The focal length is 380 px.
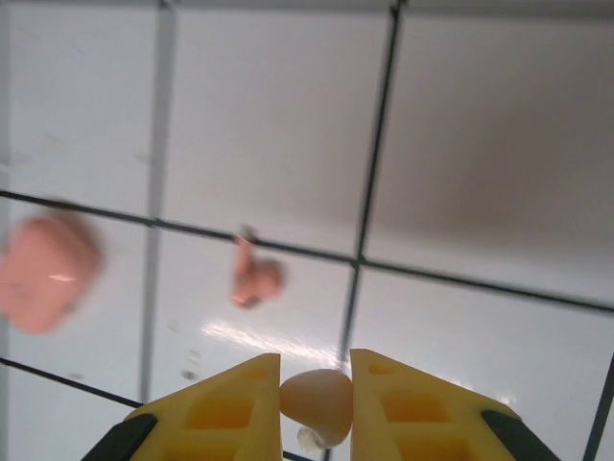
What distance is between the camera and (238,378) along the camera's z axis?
0.08 meters

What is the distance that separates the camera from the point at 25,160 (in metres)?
0.20

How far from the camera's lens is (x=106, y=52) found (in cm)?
17.7

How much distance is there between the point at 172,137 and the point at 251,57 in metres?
0.05

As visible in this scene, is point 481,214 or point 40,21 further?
point 40,21

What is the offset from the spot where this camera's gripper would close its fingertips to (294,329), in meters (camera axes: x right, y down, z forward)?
(-0.008, 0.009, 0.078)

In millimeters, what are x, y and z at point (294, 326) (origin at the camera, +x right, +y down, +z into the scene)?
(-6, 41, 171)

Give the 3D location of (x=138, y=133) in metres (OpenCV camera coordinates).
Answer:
(-0.079, -0.048, 0.178)

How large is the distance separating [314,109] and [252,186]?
0.04 m

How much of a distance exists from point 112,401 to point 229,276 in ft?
0.35

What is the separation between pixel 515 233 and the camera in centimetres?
14.1

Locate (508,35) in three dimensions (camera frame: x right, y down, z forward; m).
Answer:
(0.072, -0.071, 0.133)

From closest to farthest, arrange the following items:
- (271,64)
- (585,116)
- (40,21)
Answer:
(585,116), (271,64), (40,21)

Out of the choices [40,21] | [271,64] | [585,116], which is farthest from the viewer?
[40,21]

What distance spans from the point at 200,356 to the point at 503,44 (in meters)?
0.18

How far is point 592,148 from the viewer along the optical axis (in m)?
0.13

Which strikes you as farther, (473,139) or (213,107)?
(213,107)

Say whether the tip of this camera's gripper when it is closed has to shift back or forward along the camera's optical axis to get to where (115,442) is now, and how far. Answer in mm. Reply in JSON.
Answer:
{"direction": "back", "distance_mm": 36}

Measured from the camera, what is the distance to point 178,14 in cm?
16.4

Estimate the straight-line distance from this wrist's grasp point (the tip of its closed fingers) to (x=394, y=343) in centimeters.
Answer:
7.6

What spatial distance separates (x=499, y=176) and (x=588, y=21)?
57mm

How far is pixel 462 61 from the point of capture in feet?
0.45

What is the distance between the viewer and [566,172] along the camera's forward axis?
0.13 meters

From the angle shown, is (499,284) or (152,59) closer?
(499,284)

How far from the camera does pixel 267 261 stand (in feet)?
0.56

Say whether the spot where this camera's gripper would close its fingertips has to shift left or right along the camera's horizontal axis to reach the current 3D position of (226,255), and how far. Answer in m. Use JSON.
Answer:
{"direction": "left", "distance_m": 0.039}

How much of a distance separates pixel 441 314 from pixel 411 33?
0.359 feet
